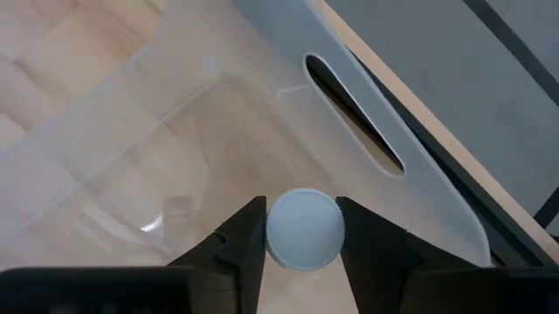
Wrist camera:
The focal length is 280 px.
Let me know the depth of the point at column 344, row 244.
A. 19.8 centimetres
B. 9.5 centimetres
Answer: B
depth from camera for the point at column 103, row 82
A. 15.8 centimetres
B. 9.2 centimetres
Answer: A
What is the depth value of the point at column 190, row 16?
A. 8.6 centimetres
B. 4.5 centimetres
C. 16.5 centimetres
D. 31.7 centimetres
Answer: C
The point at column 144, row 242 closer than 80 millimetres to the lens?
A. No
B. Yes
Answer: A
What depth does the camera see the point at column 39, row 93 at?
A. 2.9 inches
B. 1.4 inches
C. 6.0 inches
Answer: C
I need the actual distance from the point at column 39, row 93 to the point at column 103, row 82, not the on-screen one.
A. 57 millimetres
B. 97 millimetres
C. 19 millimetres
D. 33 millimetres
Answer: D
